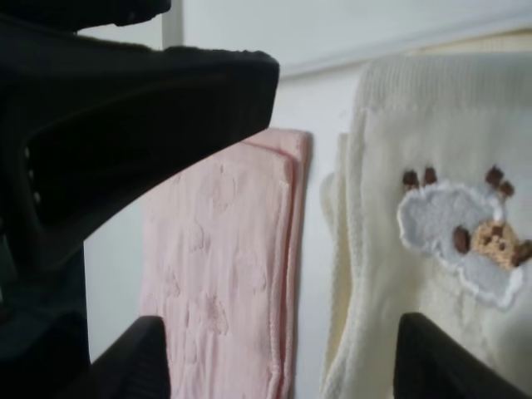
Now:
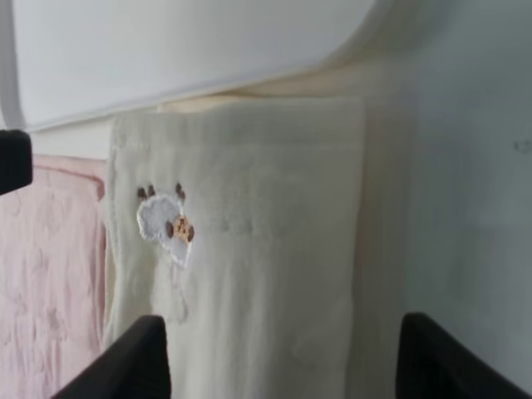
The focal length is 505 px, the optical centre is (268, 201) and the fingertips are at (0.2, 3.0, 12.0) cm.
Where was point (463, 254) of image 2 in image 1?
out of view
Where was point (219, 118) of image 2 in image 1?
out of view
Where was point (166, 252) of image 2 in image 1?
[449, 273]
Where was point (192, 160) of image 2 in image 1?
[527, 131]
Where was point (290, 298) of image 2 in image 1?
out of view
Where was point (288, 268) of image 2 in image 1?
out of view
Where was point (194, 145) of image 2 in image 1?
[529, 106]
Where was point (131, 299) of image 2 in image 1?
[378, 330]
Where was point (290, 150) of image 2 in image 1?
out of view
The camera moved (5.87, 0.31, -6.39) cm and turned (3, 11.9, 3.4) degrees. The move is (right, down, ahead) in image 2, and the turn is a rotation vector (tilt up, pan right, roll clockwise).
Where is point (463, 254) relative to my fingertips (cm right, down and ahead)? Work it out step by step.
Match in image 1: out of view, so can't triangulate
Depth by eye ≈ 15.7 cm
Right of the camera = (x − centre x) × depth ÷ focal length = (463 − 268) × 15.7 ÷ 505 = 6.1 cm
Down from the camera = (y − centre y) × depth ÷ focal length = (254 − 201) × 15.7 ÷ 505 = 1.6 cm
From the fingertips = (right, down, depth) − fingertips = (6.1, 1.6, 15.7) − (0.2, 3.0, 12.0) = (5.9, -1.4, 3.7) cm
If I closed now, would that point be between the fingertips? no
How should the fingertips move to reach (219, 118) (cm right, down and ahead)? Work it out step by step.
Match in image 1: out of view, so can't triangulate
Depth by eye ≈ 17.2 cm
Right of the camera = (x − centre x) × depth ÷ focal length = (219 − 268) × 17.2 ÷ 505 = -1.7 cm
Down from the camera = (y − centre y) × depth ÷ focal length = (118 − 201) × 17.2 ÷ 505 = -2.8 cm
From the fingertips = (right, down, depth) − fingertips = (-1.7, -2.8, 17.2) − (0.2, 3.0, 12.0) = (-1.9, -5.8, 5.2) cm
If I closed now, would that point be between the fingertips? no
